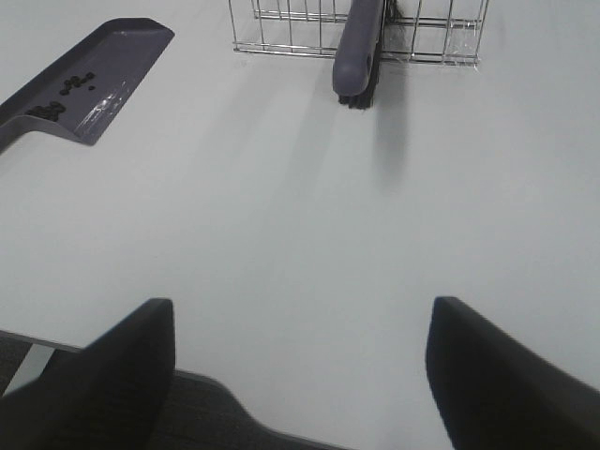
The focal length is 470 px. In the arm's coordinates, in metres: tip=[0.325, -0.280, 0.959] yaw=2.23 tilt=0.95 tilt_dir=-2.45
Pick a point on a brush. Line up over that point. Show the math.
Brush: pixel (361, 48)
Going straight down, the gripper lands at: (306, 446)
Gap right in the picture: about 0.046 m
Gap up in the picture: about 0.252 m
Picture right, in the arm's axes = (cos(yaw), sin(yaw)) = (cos(2.23), sin(2.23)) = (-0.612, 0.790)
Picture up, in the arm's axes = (-sin(yaw), cos(yaw)) = (-0.790, -0.612)
Move = gap right * picture right + gap up * picture up = 0.046 * (-0.612, 0.790) + 0.252 * (-0.790, -0.612) = (-0.227, -0.118) m
Target = tip + move = (0.325, -0.280) + (-0.227, -0.118) = (0.098, -0.398) m
Length of the move = sqrt((-0.227)^2 + (-0.118)^2) = 0.256 m
Lined up to begin with (within 0.02 m)? 0.256 >= 0.02, so no
